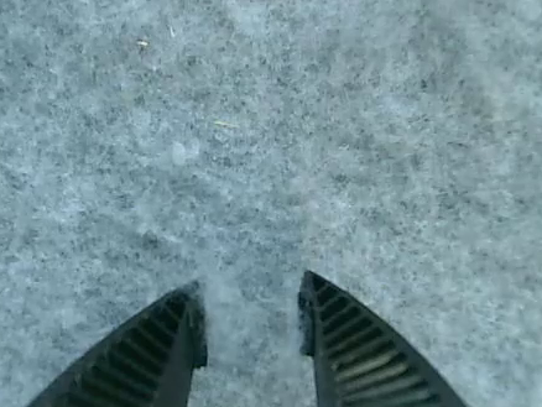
### Estimate how far from the lens the spot at pixel (x=133, y=321) is. Measure in m. Digits only.
0.111

### How much distance separates the camera from the spot at pixel (x=531, y=360)? Measure in m. Digits only.
0.130

### Does the spot at pixel (x=357, y=278) lie beyond 0.2 metres of the camera?
no

### Given 0.2 metres, is the spot at pixel (x=422, y=100) nearer the camera than that?
yes

### what is distance of the spot at pixel (x=130, y=203) to the camera
Measure in m. Digits only.
0.131

### How far does the camera sit from the spot at pixel (x=133, y=118)? Measure in m. Digits only.
0.132

### Can you estimate how far the spot at pixel (x=130, y=203) is from the spot at pixel (x=133, y=321)? Measure in m. Digits only.
0.031

